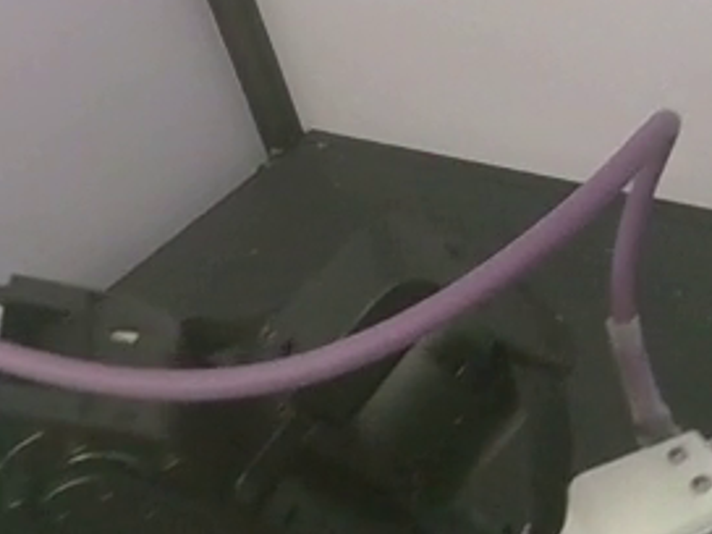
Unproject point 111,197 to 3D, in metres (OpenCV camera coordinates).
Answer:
(-0.207, -0.058, 0.944)

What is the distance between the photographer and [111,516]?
11.42 inches

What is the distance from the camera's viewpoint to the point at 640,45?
732mm

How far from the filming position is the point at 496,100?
0.851 m

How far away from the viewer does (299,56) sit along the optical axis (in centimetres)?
97.6

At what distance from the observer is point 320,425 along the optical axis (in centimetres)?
31.1

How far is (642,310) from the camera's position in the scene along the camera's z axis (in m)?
0.682

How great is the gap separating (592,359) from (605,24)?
224 mm

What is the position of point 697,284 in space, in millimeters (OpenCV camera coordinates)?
(202, 10, 689)

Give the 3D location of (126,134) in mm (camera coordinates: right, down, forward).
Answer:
(-193, -111, 941)

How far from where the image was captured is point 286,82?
1.012 metres

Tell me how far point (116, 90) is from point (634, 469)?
2.159 ft

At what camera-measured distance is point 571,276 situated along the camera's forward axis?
0.730 m

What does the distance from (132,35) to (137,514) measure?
691 mm

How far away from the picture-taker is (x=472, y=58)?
84.2 centimetres

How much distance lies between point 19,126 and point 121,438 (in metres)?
0.644
